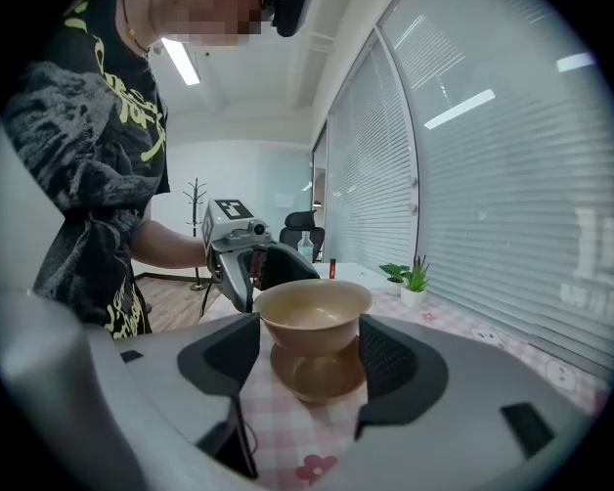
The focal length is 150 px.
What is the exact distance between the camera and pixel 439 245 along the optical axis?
0.372 metres

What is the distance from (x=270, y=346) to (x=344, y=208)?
103.2cm

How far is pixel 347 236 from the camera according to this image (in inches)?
40.11

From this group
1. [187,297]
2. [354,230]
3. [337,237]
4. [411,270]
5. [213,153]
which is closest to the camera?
[411,270]

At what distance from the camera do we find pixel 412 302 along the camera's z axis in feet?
1.028

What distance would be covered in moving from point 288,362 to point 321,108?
2.582 m

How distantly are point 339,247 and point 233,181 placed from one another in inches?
80.04

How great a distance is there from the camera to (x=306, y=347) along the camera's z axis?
10.4 cm

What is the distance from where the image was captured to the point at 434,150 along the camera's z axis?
0.345 m

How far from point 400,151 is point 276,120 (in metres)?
2.713

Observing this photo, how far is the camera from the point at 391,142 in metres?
0.542

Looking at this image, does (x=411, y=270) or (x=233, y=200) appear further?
(x=411, y=270)

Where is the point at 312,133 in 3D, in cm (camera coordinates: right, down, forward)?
(8.6, -193.4, 218.5)

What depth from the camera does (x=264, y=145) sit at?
7.156ft

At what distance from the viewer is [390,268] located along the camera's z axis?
0.416 m

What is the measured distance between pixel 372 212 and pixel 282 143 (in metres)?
2.321

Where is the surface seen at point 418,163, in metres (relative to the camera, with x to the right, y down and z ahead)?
(0.403, -0.296, 0.414)

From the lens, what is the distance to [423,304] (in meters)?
0.327

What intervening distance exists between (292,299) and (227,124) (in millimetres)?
3285

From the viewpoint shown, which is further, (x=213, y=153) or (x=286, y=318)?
(x=213, y=153)

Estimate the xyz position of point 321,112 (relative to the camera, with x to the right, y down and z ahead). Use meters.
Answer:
(0.188, -1.833, 1.625)

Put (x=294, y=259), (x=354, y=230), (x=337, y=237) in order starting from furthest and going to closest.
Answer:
(x=337, y=237)
(x=354, y=230)
(x=294, y=259)

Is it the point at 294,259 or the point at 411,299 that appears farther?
the point at 411,299
